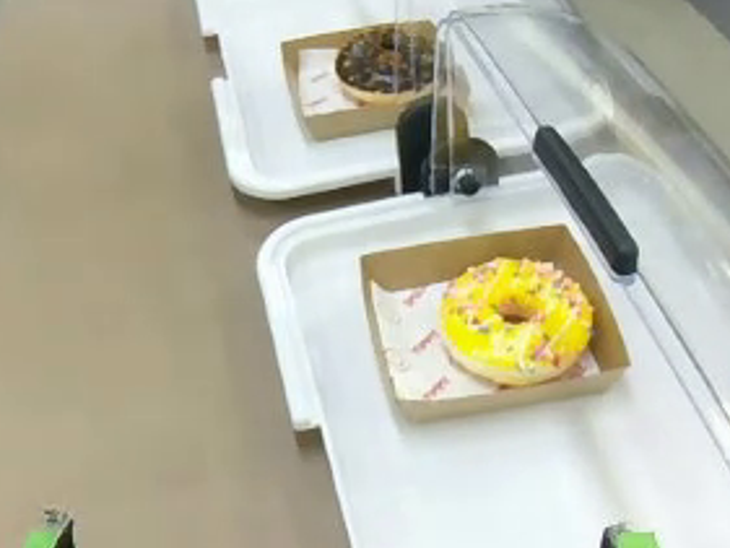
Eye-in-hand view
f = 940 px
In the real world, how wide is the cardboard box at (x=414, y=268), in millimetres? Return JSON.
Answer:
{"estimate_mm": 149}
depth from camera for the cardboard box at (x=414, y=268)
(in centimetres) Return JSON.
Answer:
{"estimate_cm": 62.1}
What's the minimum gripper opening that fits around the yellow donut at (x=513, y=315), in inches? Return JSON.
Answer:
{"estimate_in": 3.6}
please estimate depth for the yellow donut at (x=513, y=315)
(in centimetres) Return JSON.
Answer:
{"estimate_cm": 57.1}
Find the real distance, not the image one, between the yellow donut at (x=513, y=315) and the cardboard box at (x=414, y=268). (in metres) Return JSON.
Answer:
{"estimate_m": 0.080}
